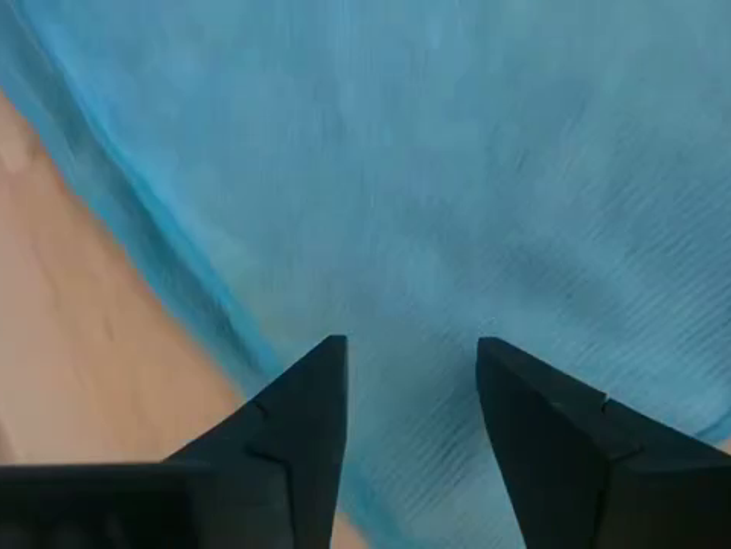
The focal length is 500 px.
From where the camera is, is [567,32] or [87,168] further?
[87,168]

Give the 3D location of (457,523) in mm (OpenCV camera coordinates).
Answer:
(24, 65, 128)

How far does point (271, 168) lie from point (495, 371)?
3.28 inches

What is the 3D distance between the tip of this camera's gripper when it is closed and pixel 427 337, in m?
0.019

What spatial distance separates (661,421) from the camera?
0.111 metres

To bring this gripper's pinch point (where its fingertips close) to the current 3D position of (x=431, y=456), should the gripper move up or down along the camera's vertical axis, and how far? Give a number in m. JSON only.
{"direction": "down", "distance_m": 0.029}

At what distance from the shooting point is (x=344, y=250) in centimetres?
13.4

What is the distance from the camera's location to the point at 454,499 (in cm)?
12.8

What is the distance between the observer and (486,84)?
121 mm

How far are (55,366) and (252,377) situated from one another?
73mm

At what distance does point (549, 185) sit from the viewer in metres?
0.117

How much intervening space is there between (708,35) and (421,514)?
13.4 cm

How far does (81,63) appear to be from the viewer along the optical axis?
0.514 ft

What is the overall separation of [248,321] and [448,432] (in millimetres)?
63

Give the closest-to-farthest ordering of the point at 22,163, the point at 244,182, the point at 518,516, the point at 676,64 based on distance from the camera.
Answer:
1. the point at 518,516
2. the point at 676,64
3. the point at 244,182
4. the point at 22,163

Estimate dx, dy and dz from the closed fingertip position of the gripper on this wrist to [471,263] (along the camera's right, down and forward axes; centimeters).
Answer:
(1.3, -2.1, 1.5)

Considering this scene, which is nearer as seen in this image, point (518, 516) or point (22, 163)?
point (518, 516)

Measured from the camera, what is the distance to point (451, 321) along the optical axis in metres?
0.126

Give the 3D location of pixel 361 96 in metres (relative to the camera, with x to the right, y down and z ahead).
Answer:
(-0.001, -0.047, 0.130)

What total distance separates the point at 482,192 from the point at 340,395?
0.205 ft

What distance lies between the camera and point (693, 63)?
0.351 feet

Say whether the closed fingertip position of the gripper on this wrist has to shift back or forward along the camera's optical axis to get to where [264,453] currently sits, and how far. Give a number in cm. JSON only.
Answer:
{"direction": "back", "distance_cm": 4.9}

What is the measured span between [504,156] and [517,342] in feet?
0.150

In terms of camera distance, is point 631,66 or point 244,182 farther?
point 244,182

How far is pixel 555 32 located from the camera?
0.115 m

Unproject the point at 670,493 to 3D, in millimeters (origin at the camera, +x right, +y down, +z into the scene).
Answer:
(31, 22, 48)

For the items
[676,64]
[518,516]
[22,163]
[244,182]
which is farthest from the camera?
[22,163]
